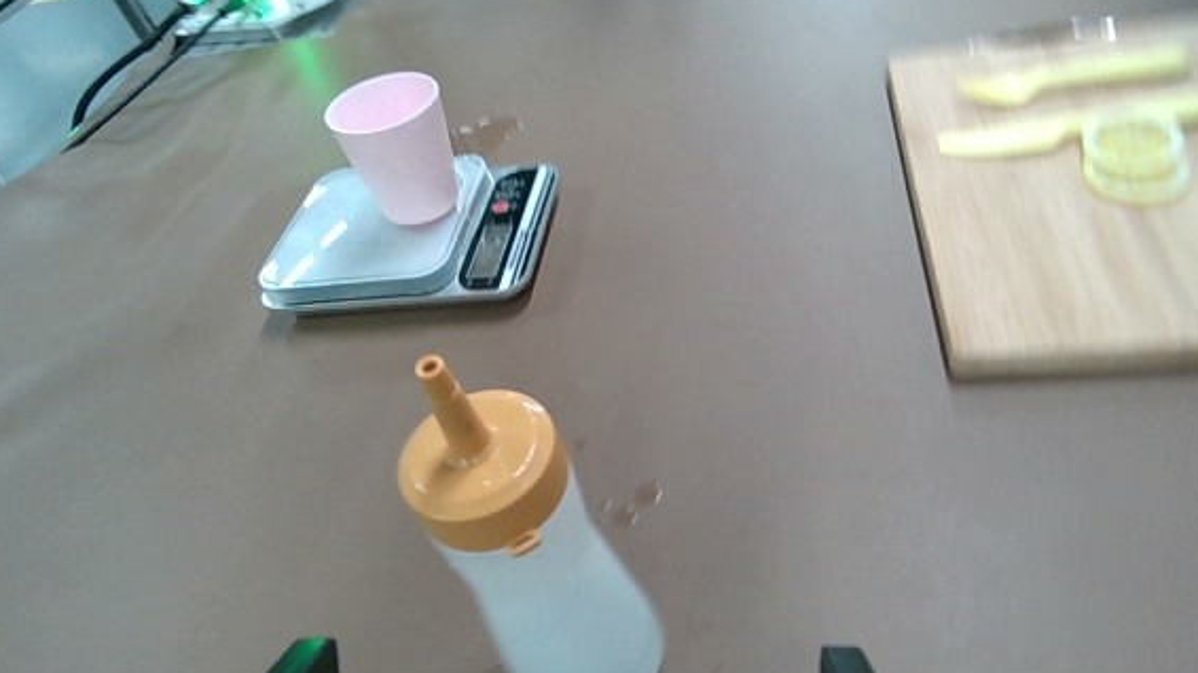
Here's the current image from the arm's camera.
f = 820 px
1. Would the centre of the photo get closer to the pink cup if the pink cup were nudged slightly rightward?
yes
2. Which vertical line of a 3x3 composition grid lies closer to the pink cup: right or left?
left
